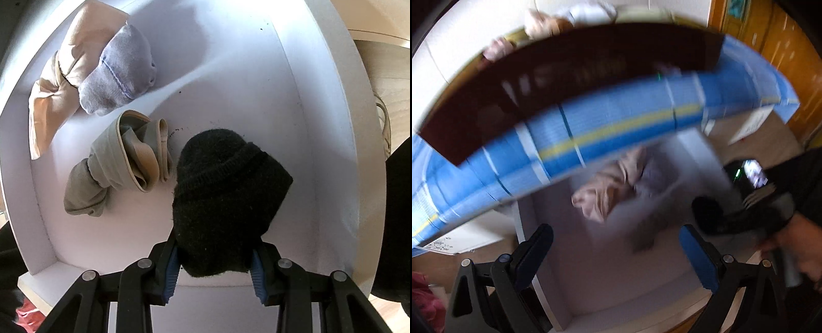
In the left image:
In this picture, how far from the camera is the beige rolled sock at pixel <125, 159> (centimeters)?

Roughly 12.6 centimeters

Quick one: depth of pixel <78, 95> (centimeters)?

Roughly 16.3 centimeters

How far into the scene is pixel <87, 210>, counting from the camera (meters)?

Roughly 0.166 meters

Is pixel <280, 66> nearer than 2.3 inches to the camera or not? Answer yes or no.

No

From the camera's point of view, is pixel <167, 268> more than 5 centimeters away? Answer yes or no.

Yes

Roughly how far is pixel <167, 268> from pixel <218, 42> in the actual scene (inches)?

Roughly 6.8 inches

